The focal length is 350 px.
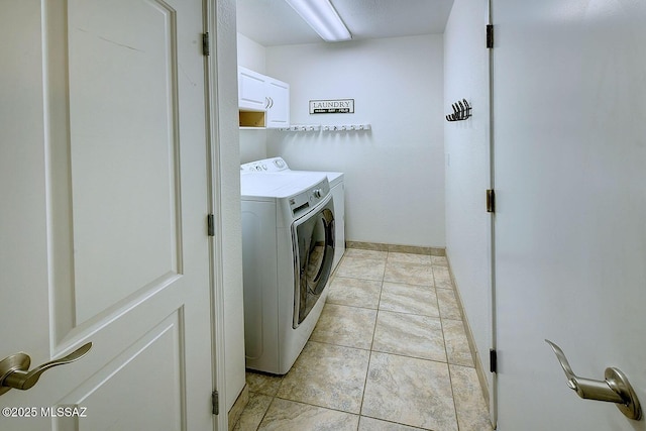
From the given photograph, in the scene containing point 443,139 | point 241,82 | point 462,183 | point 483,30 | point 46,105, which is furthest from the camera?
point 443,139

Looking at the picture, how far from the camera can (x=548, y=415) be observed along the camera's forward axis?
0.89 metres

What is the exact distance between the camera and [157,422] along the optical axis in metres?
1.08

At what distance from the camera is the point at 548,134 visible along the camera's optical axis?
844 mm

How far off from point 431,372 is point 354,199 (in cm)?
249

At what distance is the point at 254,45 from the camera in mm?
3932

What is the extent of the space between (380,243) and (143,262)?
3.43m

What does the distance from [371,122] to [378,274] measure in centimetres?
175

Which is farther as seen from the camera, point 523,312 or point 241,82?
point 241,82

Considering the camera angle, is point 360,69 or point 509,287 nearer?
point 509,287

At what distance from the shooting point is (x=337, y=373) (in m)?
1.97

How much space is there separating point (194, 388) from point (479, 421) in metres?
1.28

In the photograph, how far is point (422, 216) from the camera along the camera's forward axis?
159 inches

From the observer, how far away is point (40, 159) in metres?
0.69

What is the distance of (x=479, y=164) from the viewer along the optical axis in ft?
5.92

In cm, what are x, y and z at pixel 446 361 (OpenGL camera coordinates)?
(74, -88, -207)

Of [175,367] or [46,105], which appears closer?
[46,105]

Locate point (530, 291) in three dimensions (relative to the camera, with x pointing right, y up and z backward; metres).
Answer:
(0.61, -0.22, -1.01)

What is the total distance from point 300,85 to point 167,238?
11.4 feet

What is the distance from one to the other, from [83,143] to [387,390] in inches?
68.8

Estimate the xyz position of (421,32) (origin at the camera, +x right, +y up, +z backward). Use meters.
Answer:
(1.04, 1.93, -3.66)

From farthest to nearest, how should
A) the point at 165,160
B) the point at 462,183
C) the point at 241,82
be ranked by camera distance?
1. the point at 241,82
2. the point at 462,183
3. the point at 165,160

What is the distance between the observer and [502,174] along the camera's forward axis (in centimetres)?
130
